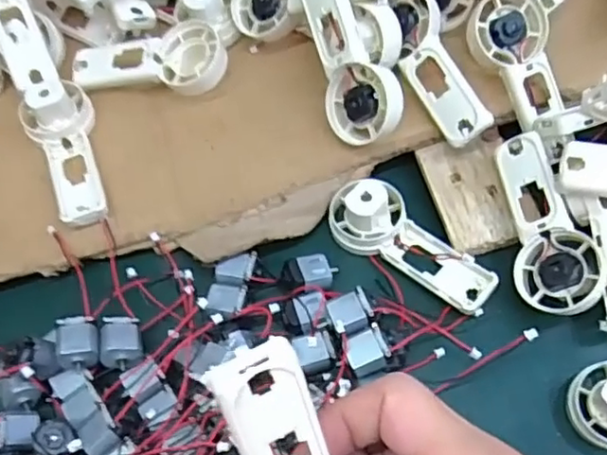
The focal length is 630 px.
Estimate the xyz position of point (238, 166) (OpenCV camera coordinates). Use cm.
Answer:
(-3.7, -3.4, 35.8)

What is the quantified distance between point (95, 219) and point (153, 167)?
46 millimetres

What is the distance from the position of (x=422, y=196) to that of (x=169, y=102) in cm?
16.0

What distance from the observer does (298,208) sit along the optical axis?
1.121 feet

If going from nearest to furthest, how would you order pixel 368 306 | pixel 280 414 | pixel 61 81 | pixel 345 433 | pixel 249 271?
pixel 280 414 → pixel 345 433 → pixel 368 306 → pixel 249 271 → pixel 61 81

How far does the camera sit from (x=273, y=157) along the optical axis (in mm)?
357

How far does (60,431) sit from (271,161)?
0.584ft

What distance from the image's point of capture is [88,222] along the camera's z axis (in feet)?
1.11

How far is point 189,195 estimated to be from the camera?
1.153 ft

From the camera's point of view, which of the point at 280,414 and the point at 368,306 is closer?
the point at 280,414

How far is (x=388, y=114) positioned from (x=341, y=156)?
38 millimetres

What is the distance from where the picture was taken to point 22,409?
294 millimetres

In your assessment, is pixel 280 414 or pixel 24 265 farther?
pixel 24 265

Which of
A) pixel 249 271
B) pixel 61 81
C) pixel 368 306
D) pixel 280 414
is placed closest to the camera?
pixel 280 414

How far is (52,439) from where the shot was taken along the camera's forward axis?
26.6cm

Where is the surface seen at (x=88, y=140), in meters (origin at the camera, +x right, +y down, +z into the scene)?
(-0.122, -0.049, 0.362)

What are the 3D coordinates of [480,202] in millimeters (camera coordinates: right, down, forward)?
(92, -12, 333)

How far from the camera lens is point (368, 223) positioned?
1.075 feet

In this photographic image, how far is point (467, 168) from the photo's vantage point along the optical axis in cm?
34.3

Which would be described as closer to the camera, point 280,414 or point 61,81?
point 280,414

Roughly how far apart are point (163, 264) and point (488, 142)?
0.19 m

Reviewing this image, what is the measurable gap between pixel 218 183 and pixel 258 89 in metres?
0.06

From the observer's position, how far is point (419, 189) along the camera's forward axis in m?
0.35
